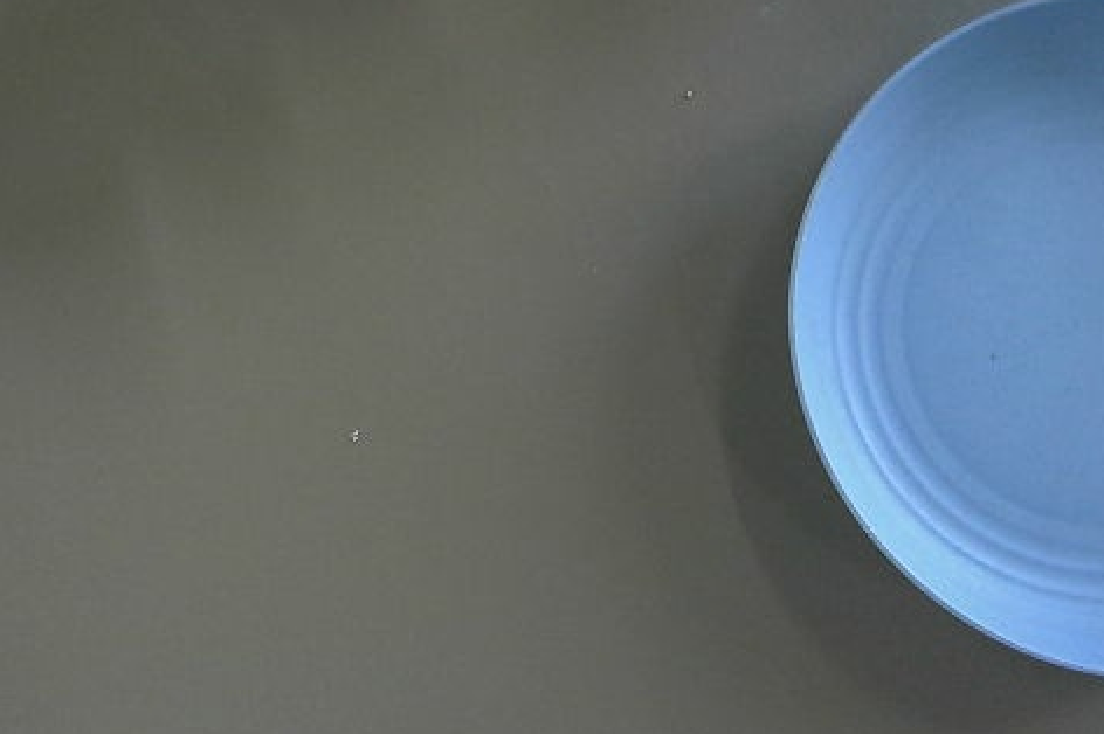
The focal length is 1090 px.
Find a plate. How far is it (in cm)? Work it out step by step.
Pixel: (1011, 274)
Edges: (1011, 8), (1011, 644)
Span in pixels = 644 − 8 = 636 px
Physical span ≈ 20.8 cm
Depth = focal length × physical span ÷ span in pixels = 1090 × 20.8 ÷ 636 = 35.6 cm
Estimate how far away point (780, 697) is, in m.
0.366
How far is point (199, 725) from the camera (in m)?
0.373
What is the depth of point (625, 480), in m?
0.377
